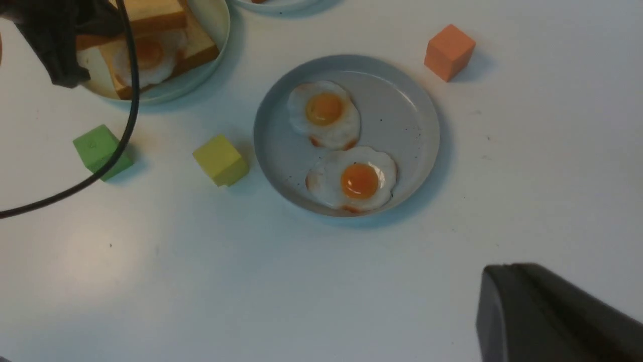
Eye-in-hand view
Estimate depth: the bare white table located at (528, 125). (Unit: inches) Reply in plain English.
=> From the viewpoint of this photo, the bare white table located at (528, 125) is 18.6 inches away.
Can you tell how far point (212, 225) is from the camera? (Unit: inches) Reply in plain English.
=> Seen from the camera, point (212, 225) lies at a depth of 17.3 inches.
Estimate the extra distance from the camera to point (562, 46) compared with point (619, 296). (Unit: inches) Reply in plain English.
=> Measured from the camera, point (562, 46) sits behind point (619, 296) by 4.1 inches.
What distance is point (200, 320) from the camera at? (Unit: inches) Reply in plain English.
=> The camera is separated from point (200, 320) by 16.0 inches.
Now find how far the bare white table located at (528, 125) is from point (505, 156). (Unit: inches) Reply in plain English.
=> A string stretched from point (505, 156) to the bare white table located at (528, 125) would measure 1.7 inches.
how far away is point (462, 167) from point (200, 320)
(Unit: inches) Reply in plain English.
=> In the real scene, point (200, 320) and point (462, 167) are separated by 11.3 inches, point to point.
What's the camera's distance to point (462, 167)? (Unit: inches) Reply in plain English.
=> The distance from the camera to point (462, 167) is 18.0 inches.
